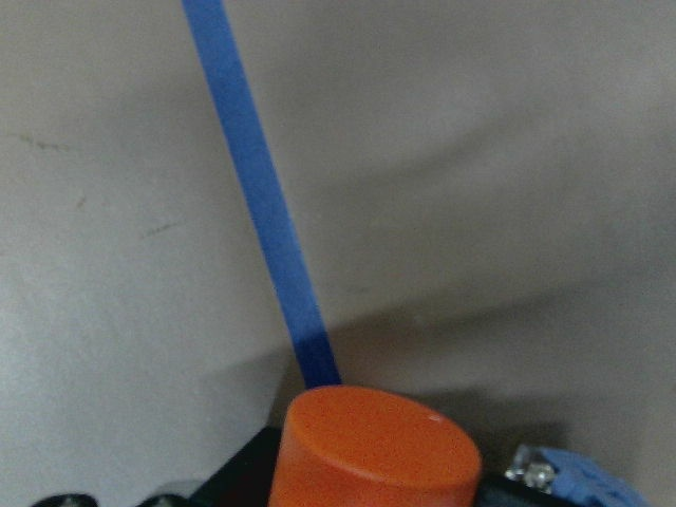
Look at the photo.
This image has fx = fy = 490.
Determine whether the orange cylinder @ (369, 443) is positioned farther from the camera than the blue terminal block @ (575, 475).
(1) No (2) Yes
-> (1) No
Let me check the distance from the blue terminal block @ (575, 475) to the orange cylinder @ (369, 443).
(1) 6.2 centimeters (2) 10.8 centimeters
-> (1) 6.2 centimeters
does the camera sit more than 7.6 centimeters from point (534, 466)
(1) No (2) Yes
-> (2) Yes
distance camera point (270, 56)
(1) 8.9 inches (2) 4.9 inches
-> (2) 4.9 inches
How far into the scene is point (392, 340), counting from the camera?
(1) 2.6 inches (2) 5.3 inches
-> (2) 5.3 inches
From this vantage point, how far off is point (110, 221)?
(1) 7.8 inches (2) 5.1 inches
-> (2) 5.1 inches
